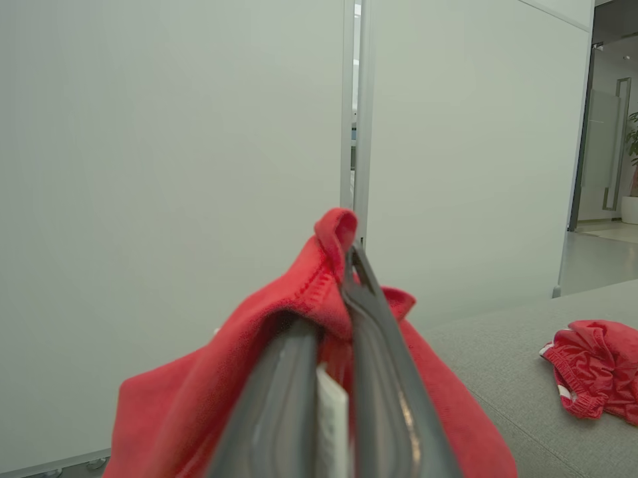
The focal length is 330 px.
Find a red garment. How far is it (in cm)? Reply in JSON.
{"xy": [597, 352], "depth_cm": 43.4}
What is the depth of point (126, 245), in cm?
63.2
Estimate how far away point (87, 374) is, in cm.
63.4
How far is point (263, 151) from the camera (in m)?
0.722
